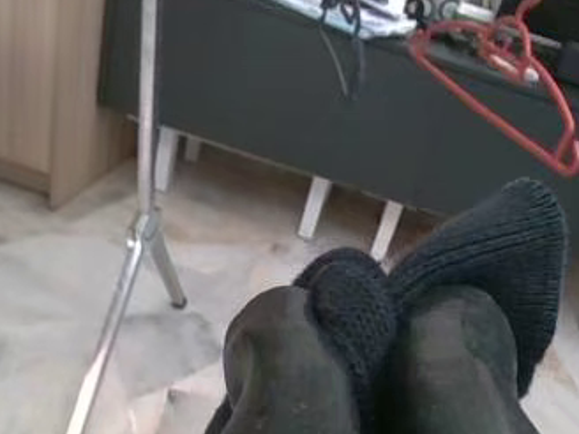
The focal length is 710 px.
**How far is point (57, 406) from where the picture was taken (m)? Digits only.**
1.08

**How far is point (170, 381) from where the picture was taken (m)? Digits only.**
1.20

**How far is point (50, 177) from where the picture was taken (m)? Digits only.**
1.55

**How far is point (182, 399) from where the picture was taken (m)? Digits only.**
1.17

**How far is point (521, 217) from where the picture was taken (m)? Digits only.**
0.11

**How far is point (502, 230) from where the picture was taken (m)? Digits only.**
0.10

